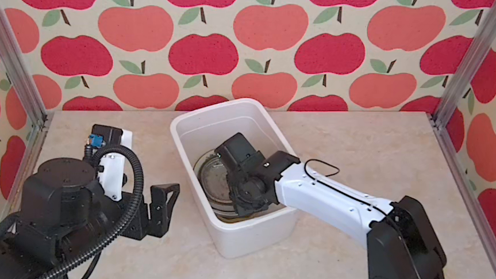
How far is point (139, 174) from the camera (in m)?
0.44
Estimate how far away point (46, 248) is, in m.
0.43
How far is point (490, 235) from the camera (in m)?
1.04
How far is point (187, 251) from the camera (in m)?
0.97
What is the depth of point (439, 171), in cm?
111.3
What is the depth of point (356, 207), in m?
0.58
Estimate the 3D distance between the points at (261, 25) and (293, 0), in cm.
9.6
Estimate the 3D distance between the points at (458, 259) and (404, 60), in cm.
52.5
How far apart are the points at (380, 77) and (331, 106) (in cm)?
15.6
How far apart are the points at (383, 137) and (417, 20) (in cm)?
32.2
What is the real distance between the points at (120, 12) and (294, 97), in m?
0.54
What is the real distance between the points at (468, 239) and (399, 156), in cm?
27.2
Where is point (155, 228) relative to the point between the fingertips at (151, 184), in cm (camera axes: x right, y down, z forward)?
1.8, 5.3, -8.2
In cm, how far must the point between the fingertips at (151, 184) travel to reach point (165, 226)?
10.3
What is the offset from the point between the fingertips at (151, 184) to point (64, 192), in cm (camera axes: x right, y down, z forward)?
-5.3, -0.6, -21.5
